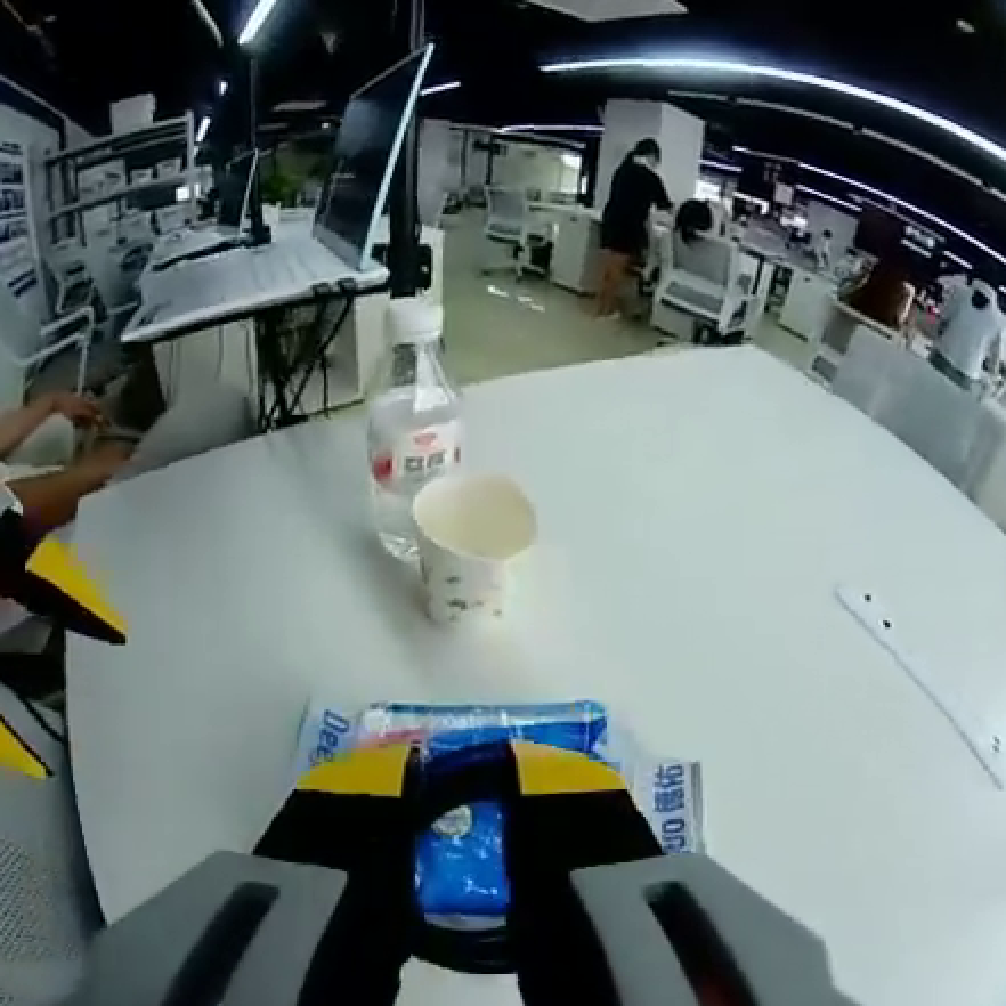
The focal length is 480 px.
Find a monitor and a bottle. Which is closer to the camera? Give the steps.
Monitor: at (341, 211), depth ≈ 47.4 cm
Bottle: at (416, 427), depth ≈ 26.9 cm
Compare the depths: 26.9 < 47.4
Closer to the camera: bottle
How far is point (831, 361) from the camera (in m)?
1.73
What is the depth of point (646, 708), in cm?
25.9
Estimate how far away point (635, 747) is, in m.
0.24
